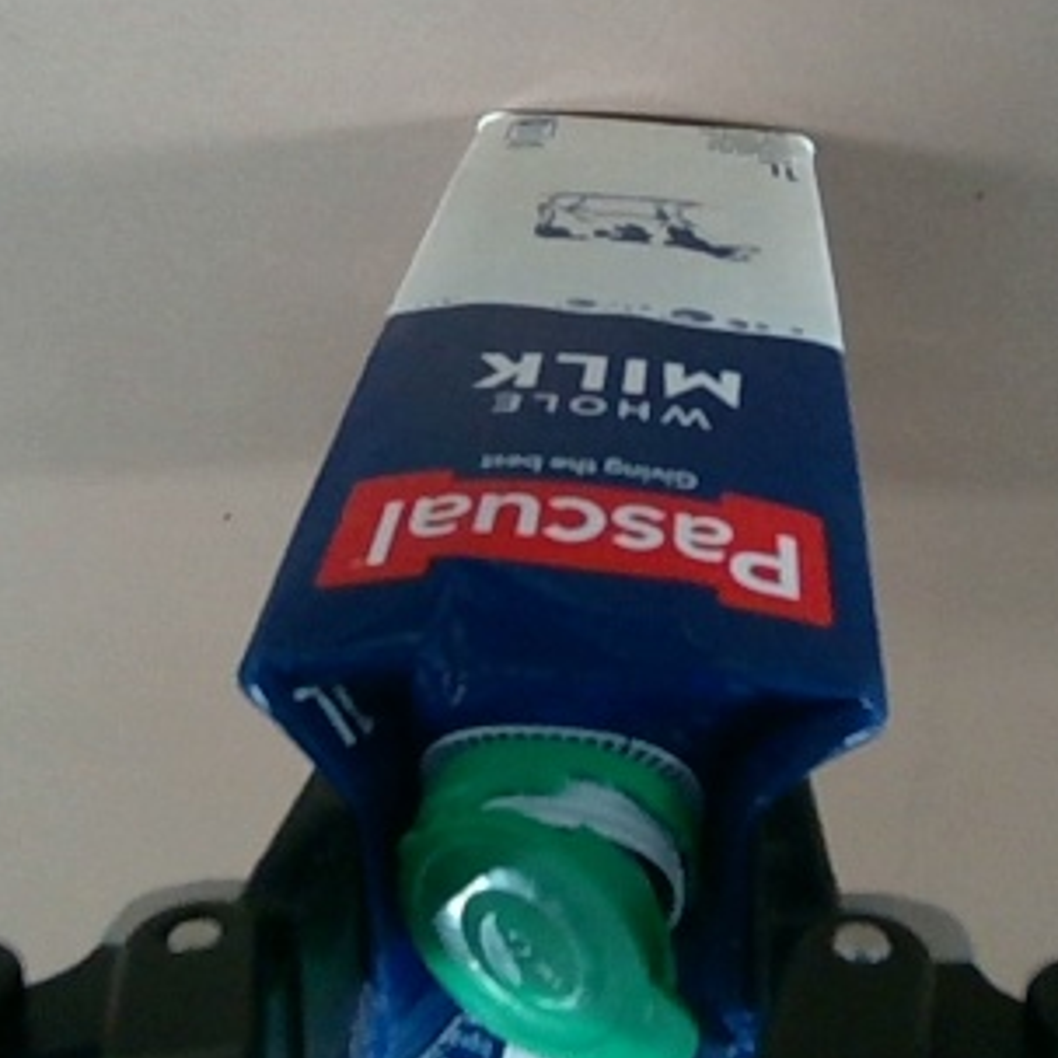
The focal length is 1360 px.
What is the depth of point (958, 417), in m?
0.335
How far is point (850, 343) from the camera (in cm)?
32.7
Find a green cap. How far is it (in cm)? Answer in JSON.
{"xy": [532, 899], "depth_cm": 13.0}
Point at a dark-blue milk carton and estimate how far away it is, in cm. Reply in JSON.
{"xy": [570, 626], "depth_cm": 14.1}
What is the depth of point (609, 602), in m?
0.143
